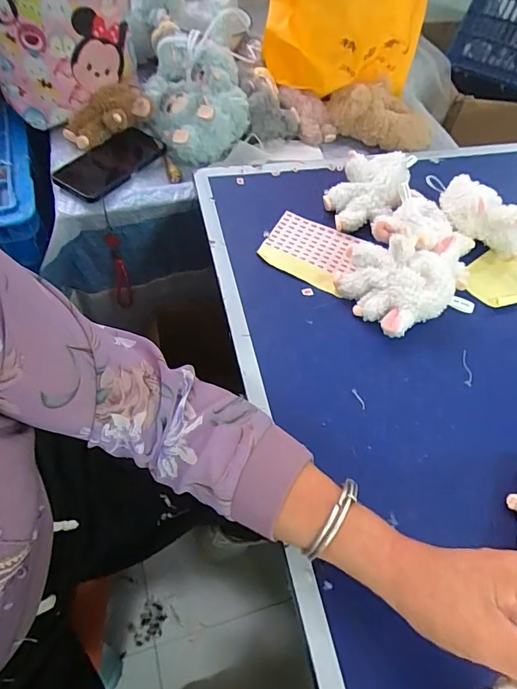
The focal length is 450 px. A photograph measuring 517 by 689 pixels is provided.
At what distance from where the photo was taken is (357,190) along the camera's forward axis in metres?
0.585

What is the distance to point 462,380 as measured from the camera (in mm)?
484

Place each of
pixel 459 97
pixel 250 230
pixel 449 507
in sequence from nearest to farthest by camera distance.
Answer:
pixel 449 507 < pixel 250 230 < pixel 459 97

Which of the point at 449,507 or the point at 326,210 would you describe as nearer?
the point at 449,507

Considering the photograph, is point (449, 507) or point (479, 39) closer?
point (449, 507)

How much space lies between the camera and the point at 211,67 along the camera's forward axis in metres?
0.650

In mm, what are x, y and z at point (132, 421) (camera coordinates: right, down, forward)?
(-97, 60, 348)

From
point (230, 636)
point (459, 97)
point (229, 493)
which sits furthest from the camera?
point (459, 97)

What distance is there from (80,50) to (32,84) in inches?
3.23

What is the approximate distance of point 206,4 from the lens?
2.406 feet

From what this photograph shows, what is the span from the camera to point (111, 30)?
2.009ft

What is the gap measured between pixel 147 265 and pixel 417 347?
436mm

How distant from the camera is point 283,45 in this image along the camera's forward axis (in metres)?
0.682

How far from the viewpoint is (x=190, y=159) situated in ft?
2.142

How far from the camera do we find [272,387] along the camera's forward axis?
0.467m

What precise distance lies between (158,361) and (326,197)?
0.341 m

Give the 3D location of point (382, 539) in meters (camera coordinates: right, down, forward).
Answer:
(0.086, 0.136, 0.312)

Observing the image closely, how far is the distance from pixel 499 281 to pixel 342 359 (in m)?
0.247

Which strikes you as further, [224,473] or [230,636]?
[230,636]

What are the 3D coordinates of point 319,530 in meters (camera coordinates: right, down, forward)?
(0.045, 0.138, 0.333)

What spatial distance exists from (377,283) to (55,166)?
19.24 inches

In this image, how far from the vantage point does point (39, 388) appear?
287 millimetres

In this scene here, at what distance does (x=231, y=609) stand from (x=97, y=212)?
711mm
